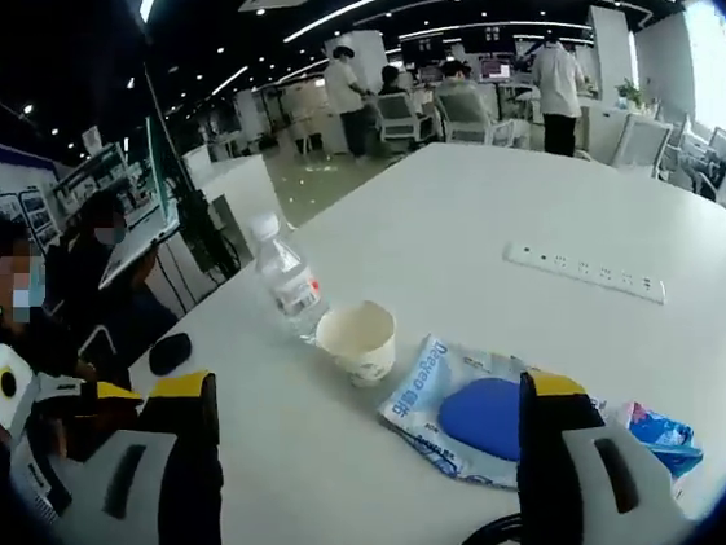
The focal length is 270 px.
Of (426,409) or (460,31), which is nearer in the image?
(426,409)

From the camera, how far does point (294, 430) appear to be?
0.838 ft

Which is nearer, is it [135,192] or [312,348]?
[312,348]

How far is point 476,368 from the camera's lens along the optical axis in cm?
25.1

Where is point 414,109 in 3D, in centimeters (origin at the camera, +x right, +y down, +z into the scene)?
(51.2, -161.0, 234.3)

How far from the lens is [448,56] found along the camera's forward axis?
232.4cm

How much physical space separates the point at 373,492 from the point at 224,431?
0.623 feet

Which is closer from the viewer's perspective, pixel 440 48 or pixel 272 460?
pixel 272 460

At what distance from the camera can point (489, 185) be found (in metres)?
0.578

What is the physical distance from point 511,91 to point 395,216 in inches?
134.50

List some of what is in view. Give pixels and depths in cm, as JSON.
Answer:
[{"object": "cup", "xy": [359, 339], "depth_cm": 25.5}, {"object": "white power strip", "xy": [583, 272], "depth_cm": 31.3}]

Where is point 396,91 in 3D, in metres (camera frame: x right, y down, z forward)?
(0.350, -1.894, 2.414)

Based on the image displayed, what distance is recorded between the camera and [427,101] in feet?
9.613

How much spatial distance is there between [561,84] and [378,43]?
4128mm

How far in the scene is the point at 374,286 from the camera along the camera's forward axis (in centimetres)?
40.8

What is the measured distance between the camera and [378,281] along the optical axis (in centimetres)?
41.4

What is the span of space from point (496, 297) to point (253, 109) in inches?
245.77

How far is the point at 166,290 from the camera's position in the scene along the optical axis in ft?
4.726
